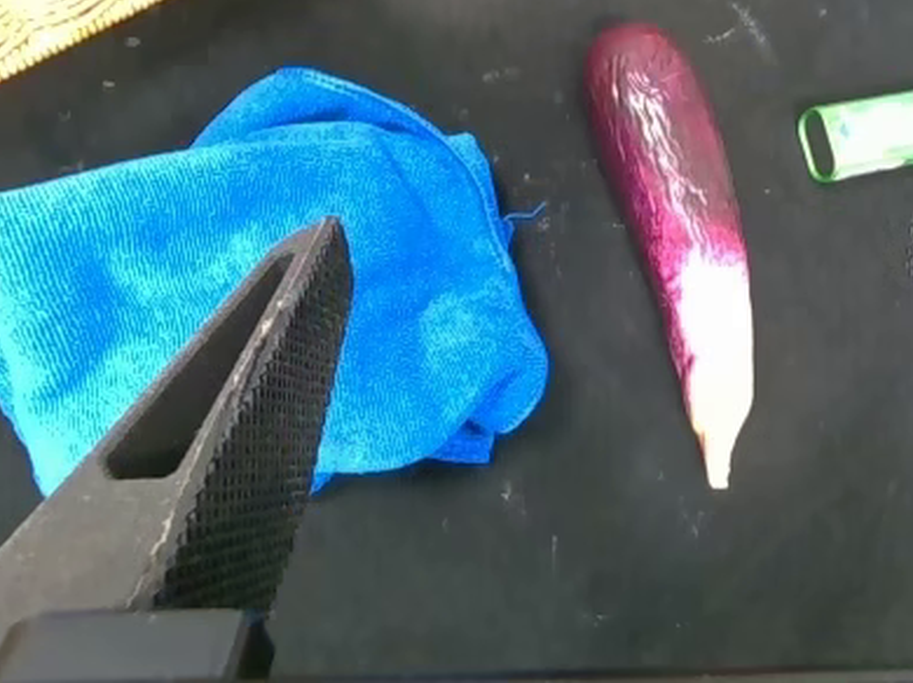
* **the vegetable at (658, 141)_width:** 3.6 centimeters
* **physical length of the vegetable at (658, 141):** 14.9 centimeters
* **the blue cloth at (101, 258) / the vegetable at (658, 141) distance:** 17.4 centimeters
